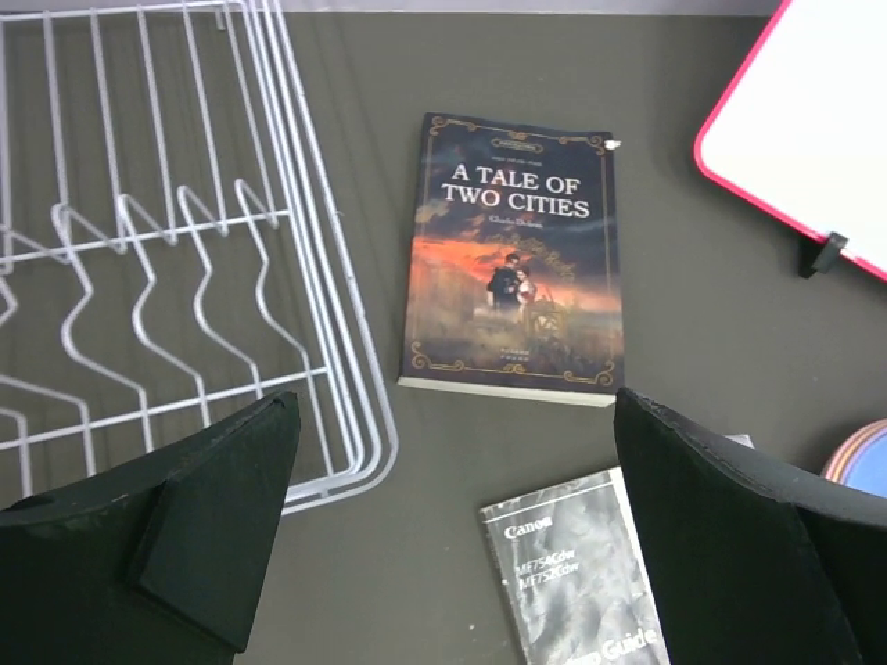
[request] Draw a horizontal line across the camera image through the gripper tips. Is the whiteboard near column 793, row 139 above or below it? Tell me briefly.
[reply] The whiteboard near column 793, row 139 appears above the gripper tips in the camera image.
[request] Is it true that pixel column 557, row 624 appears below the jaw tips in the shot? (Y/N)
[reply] Y.
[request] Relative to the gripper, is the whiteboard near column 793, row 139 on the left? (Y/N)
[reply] N
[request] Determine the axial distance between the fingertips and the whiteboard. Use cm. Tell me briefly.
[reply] Estimated 30.0 cm.
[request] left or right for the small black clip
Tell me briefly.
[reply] Right, judging by the image.
